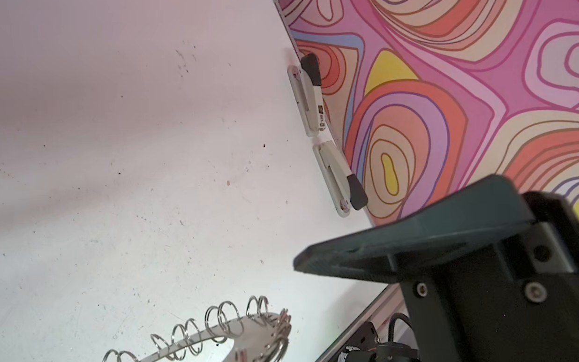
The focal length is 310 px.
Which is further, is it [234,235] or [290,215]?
[290,215]

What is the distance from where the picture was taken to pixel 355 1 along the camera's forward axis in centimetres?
72.9

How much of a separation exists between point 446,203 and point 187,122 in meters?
0.462

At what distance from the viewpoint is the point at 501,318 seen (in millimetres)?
131

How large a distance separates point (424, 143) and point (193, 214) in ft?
1.625

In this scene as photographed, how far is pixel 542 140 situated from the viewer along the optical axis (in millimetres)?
586

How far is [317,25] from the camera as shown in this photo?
80.2 centimetres

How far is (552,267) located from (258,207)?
449 millimetres

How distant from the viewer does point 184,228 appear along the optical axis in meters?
0.448

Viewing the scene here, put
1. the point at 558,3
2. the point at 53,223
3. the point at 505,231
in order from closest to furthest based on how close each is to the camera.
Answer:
the point at 505,231 < the point at 53,223 < the point at 558,3

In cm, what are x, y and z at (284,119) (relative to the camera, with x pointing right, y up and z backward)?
(-1.5, 11.5, -66.5)

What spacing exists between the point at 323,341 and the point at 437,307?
45.6 cm

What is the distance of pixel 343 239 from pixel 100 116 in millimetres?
434

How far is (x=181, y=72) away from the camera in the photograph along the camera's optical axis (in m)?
0.534

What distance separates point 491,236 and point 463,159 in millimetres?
604

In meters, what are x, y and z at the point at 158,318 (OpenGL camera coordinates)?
(-0.175, -0.171, -0.385)

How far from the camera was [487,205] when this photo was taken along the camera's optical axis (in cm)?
11.9

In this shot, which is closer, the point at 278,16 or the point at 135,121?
the point at 135,121

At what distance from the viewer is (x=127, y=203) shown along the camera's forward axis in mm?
406

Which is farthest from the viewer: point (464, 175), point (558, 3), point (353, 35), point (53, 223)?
point (353, 35)

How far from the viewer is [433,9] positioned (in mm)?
642

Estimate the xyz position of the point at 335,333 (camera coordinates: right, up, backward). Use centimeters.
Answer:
(8.2, -26.3, -57.6)

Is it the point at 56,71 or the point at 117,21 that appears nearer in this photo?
the point at 56,71
